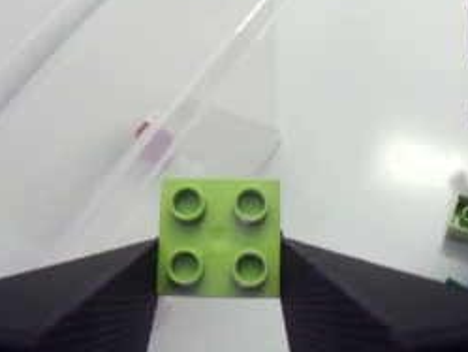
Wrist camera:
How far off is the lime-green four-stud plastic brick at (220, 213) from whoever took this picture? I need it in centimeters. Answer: I'd say 10.2 cm.
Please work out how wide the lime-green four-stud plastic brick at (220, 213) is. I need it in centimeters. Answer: Looks like 2.9 cm.
